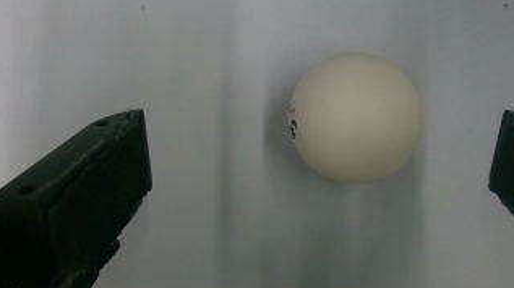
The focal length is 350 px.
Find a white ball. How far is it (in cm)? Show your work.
Position in the image: (355, 109)
Edge pixels: (289, 118), (420, 118)
Size in pixels = 420 - 289 = 131 px
Actual size ~ 3.8 cm
Distance from the camera = focal length * actual size / size in pixels = 350 * 3.8 / 131 = 10.2 cm
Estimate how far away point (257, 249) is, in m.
0.132
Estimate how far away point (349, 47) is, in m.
0.132
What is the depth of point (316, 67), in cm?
10.7
